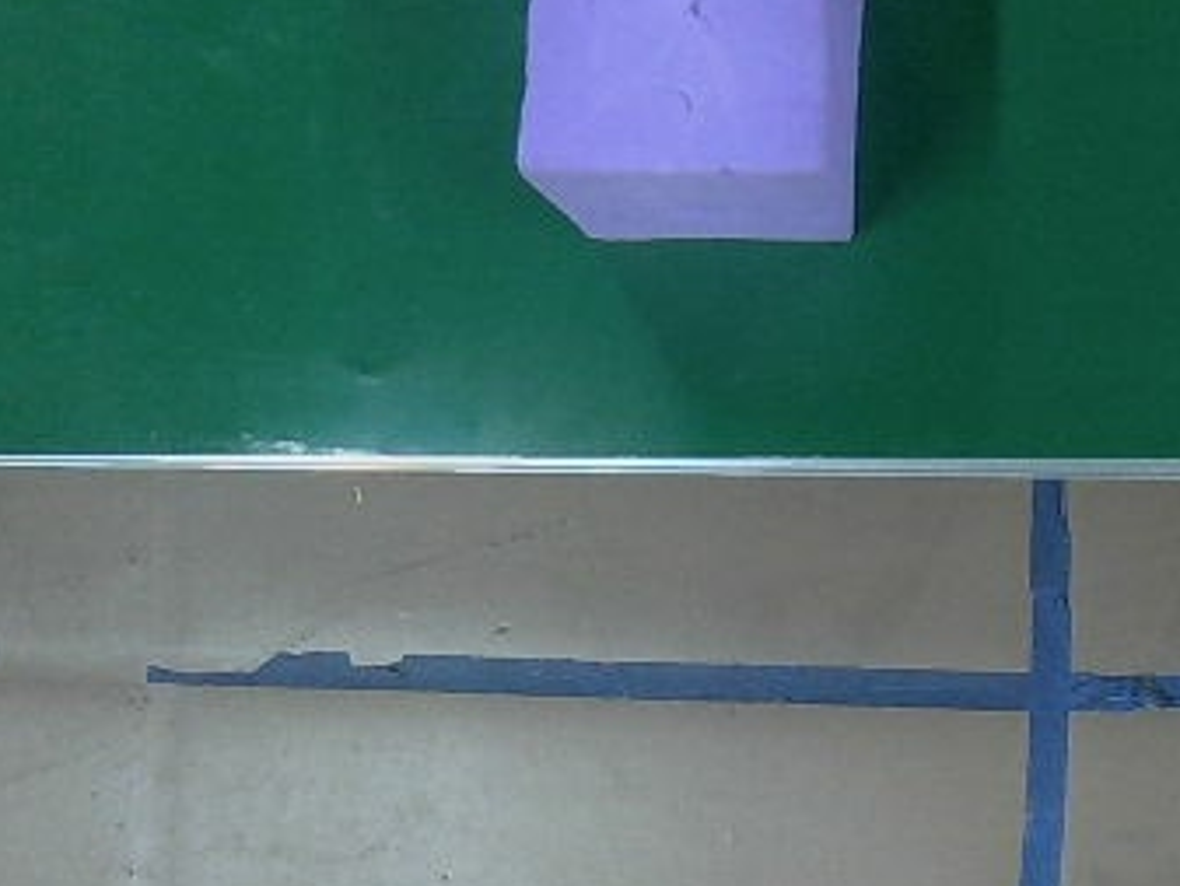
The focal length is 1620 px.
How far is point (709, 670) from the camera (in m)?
0.44
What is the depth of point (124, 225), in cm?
37.9
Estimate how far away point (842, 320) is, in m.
0.35
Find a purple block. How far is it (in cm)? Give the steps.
Pixel: (691, 36)
Edges: (526, 42), (863, 42)
Size in the image = 863 - 526 = 337 px
Real size ≈ 6.4 cm
Distance = focal length * real size / size in the image = 1620 * 6.4 / 337 = 30.8 cm
